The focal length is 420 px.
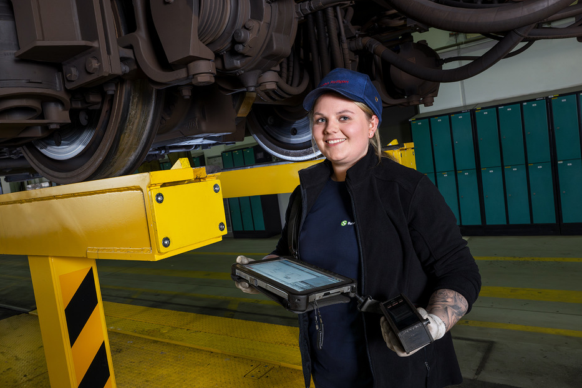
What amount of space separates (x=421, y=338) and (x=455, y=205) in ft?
23.4

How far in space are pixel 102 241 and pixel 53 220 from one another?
0.34 metres

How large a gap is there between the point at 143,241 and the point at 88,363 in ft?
2.87

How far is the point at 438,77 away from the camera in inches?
112

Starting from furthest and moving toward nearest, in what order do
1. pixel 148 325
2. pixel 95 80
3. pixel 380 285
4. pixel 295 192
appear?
pixel 148 325 → pixel 95 80 → pixel 295 192 → pixel 380 285

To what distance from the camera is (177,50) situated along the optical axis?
182 cm

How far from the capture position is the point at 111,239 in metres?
1.59

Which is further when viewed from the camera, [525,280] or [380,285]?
[525,280]

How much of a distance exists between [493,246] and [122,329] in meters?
5.29

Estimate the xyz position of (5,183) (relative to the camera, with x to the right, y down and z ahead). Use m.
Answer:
(-9.09, -0.33, 13.46)

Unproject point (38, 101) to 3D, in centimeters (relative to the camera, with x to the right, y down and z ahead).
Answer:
(-117, -43, 196)

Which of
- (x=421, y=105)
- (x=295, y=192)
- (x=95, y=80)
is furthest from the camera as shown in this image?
(x=421, y=105)

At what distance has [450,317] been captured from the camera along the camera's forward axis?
3.24 ft

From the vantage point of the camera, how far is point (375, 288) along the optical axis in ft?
3.88

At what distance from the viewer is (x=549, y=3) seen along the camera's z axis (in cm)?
204

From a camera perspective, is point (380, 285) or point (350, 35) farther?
point (350, 35)

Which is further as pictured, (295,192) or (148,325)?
(148,325)

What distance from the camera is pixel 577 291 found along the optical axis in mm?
4161

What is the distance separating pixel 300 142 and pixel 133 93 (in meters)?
1.60

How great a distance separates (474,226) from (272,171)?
534 cm

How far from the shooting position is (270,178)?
332cm

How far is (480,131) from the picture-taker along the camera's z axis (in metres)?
7.09

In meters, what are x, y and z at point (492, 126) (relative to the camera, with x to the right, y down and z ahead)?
(3.33, -1.12, 6.98)
